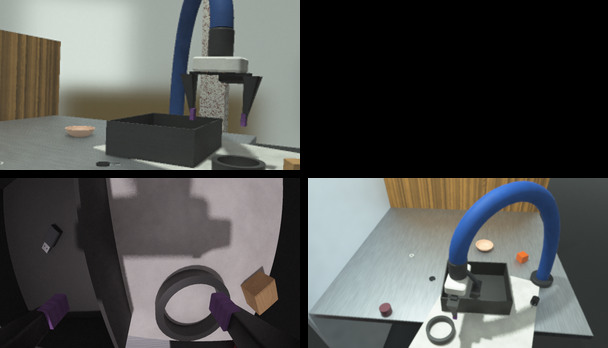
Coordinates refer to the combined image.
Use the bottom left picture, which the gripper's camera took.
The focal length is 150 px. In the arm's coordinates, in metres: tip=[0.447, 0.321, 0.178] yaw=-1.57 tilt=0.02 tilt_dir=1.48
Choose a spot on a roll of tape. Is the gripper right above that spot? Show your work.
Roll of tape: at (173, 287)
Spot straight below the gripper: (143, 268)
Offset right in the picture ≈ 0.034 m
Offset up in the picture ≈ -0.016 m
Picture right, in the arm's axes = (cos(yaw), sin(yaw)) = (cos(-1.57), sin(-1.57)) = (0.001, -1.000)
Picture up, in the arm's axes = (-sin(yaw), cos(yaw)) = (1.000, 0.001)
Move = offset right × picture right + offset up × picture up = 0.034 × (0.001, -1.000) + (-0.016) × (1.000, 0.001) = (-0.016, -0.034) m
Target = tip + move = (0.447, 0.321) + (-0.016, -0.034) = (0.431, 0.287) m
Length of the move = √((-0.016)² + (-0.034)²) = 0.038 m
Lined up (within 0.02 m)? 0.038 ≥ 0.02, so no
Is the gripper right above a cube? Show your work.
Cube: at (260, 292)
Spot straight below the gripper: (143, 268)
Offset right in the picture ≈ 0.144 m
Offset up in the picture ≈ -0.023 m
Picture right, in the arm's axes = (cos(yaw), sin(yaw)) = (cos(-1.57), sin(-1.57)) = (0.001, -1.000)
Picture up, in the arm's axes = (-sin(yaw), cos(yaw)) = (1.000, 0.001)
Move = offset right × picture right + offset up × picture up = 0.144 × (0.001, -1.000) + (-0.023) × (1.000, 0.001) = (-0.023, -0.144) m
Target = tip + move = (0.447, 0.321) + (-0.023, -0.144) = (0.424, 0.177) m
Length of the move = √((-0.023)² + (-0.144)²) = 0.146 m
Lined up (within 0.02 m)? 0.146 ≥ 0.02, so no
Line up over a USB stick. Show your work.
USB stick: at (51, 238)
Spot straight below the gripper: (143, 268)
Offset right in the picture ≈ -0.114 m
Offset up in the picture ≈ 0.044 m
Picture right, in the arm's axes = (cos(yaw), sin(yaw)) = (cos(-1.57), sin(-1.57)) = (0.001, -1.000)
Picture up, in the arm's axes = (-sin(yaw), cos(yaw)) = (1.000, 0.001)
Move = offset right × picture right + offset up × picture up = -0.114 × (0.001, -1.000) + 0.044 × (1.000, 0.001) = (0.044, 0.114) m
Target = tip + move = (0.447, 0.321) + (0.044, 0.114) = (0.491, 0.435) m
Length of the move = √(0.044² + 0.114²) = 0.122 m
Lined up already (within 0.02 m)? 0.122 ≥ 0.02, so no
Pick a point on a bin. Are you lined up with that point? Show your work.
Bin: at (63, 260)
Spot straight below the gripper: (143, 268)
Offset right in the picture ≈ -0.106 m
Offset up in the picture ≈ 0.011 m
Picture right, in the arm's axes = (cos(yaw), sin(yaw)) = (cos(-1.57), sin(-1.57)) = (0.001, -1.000)
Picture up, in the arm's axes = (-sin(yaw), cos(yaw)) = (1.000, 0.001)
Move = offset right × picture right + offset up × picture up = -0.106 × (0.001, -1.000) + 0.011 × (1.000, 0.001) = (0.011, 0.106) m
Target = tip + move = (0.447, 0.321) + (0.011, 0.106) = (0.458, 0.427) m
Length of the move = √(0.011² + 0.106²) = 0.107 m
Lined up (within 0.02 m)? 0.107 ≥ 0.02, so no
